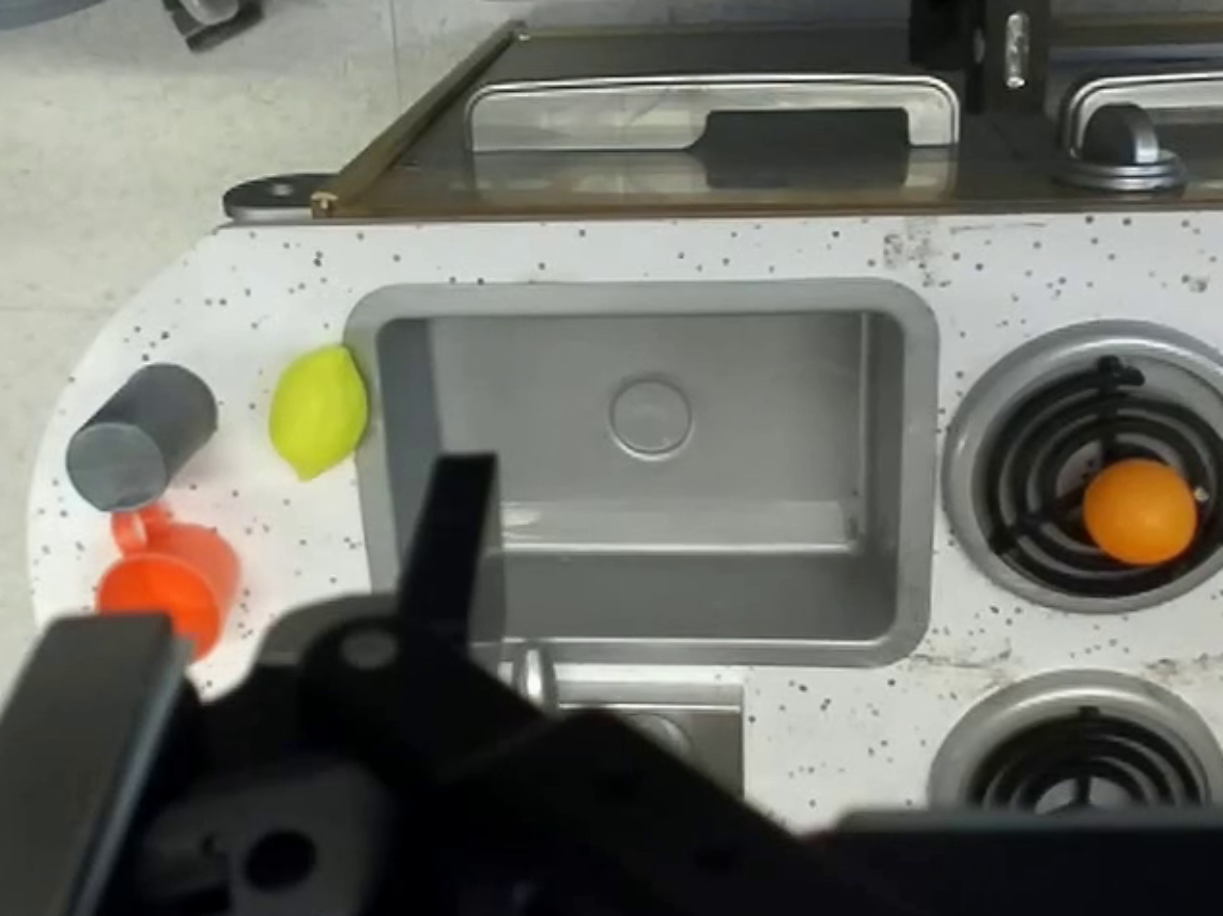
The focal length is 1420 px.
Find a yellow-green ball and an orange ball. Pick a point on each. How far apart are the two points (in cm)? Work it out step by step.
Yellow-green ball: at (321, 409), depth ≈ 58.0 cm
Orange ball: at (1141, 513), depth ≈ 58.5 cm
Offset in the image plane ≈ 34.0 cm
Depth offset = 58.5 − 58.0 = 0.5 cm
Straight-line distance = √(offset in the image plane² + depth offset²) = √(34.0² + 0.5²) = 34.0 cm
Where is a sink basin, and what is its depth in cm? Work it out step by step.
Pixel: (654, 648)
Opposite edges: (357, 472), (936, 472)
Apparent size = 936 − 357 = 579 px
Physical size ≈ 25.3 cm
Depth = focal length × physical size ÷ apparent size = 1420 × 25.3 ÷ 579 = 62.0 cm
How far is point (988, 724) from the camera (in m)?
0.641
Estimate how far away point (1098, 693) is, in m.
0.634
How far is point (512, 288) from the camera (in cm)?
59.3
